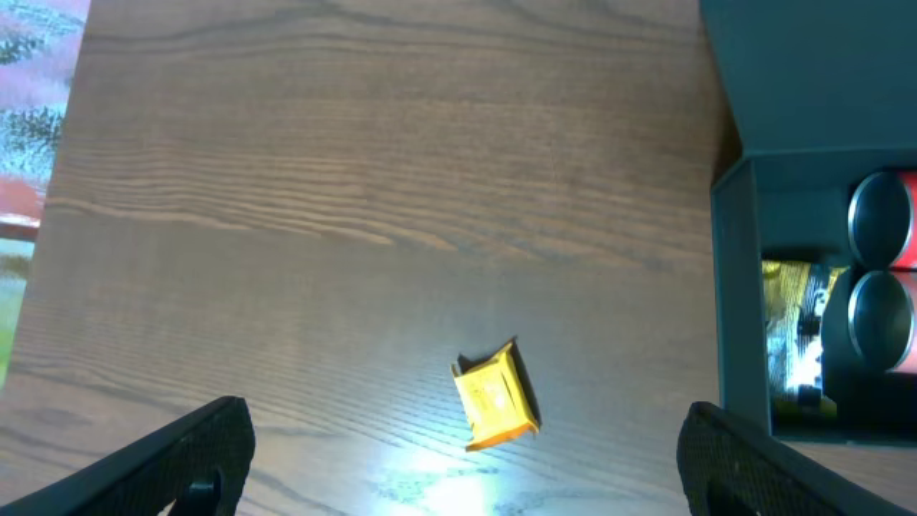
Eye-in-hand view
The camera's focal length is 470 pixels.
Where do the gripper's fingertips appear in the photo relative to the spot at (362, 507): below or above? Above
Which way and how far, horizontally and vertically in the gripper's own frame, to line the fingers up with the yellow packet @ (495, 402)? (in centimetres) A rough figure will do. 3 to the right / 20 down
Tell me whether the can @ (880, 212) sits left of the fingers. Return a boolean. False
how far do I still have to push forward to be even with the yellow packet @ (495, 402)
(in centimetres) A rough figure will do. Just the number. 21
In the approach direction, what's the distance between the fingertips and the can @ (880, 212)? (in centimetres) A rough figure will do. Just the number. 23
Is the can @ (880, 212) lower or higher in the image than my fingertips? Higher
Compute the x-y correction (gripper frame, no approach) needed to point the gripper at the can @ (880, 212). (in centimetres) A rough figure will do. 29 to the right / 4 down
